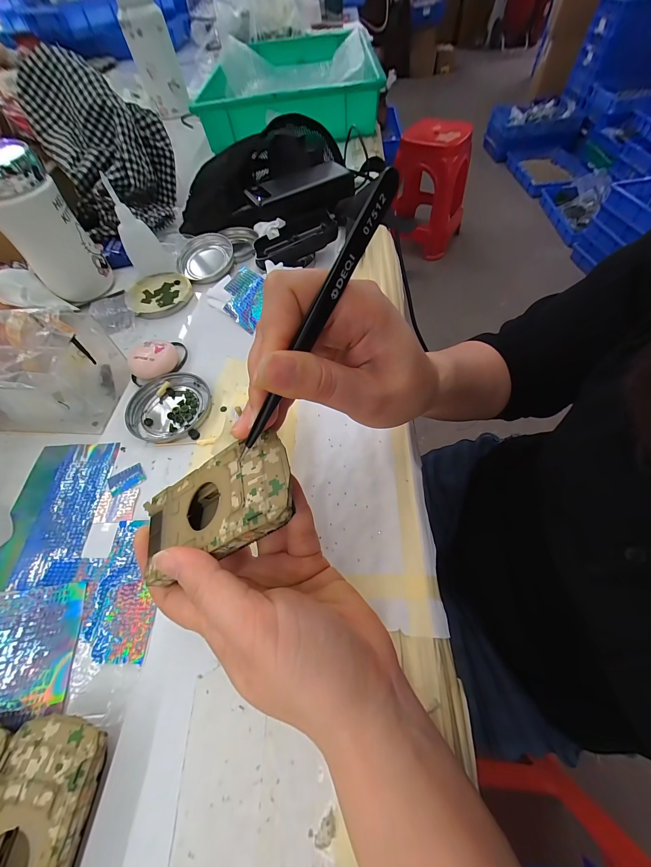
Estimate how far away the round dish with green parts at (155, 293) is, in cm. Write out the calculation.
Endpoints: (125, 302), (192, 288)
True size ≈ 8.8 cm
Size in the image = √((192 - 125)² + (302 - 288)²) = 68 px
Focal length ≈ 300 px
Distance from the camera = focal length × true size / size in the image = 300 × 8.8 / 68 = 38.8 cm
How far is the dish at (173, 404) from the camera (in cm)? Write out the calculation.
Endpoints: (125, 408), (210, 408)
True size ≈ 8.3 cm
Size in the image = 210 - 125 = 85 px
Distance from the camera = focal length × true size / size in the image = 300 × 8.3 / 85 = 29.3 cm
